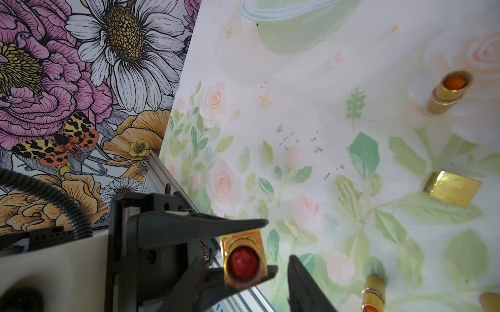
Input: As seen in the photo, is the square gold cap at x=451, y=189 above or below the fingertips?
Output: above
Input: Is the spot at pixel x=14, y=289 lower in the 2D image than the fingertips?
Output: yes
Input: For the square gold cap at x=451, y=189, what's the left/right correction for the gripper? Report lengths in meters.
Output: 0.201 right
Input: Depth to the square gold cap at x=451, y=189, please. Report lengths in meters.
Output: 0.171
